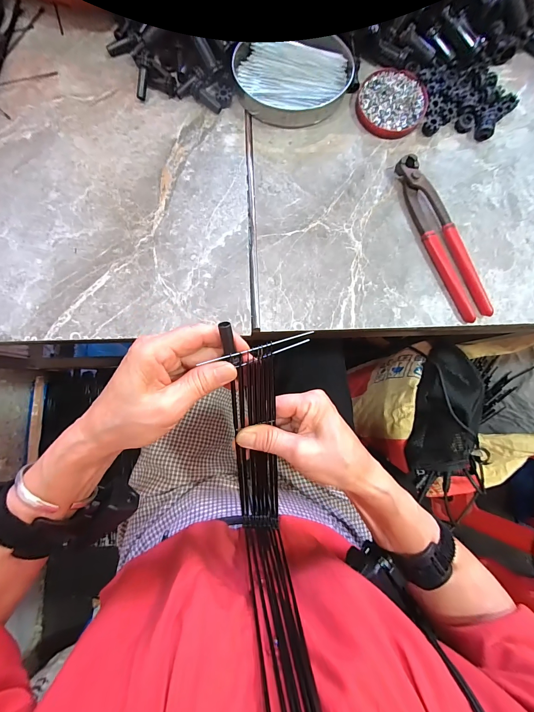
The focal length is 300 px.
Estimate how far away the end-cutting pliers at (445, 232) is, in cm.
34.5
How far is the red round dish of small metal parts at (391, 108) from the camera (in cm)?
36.6
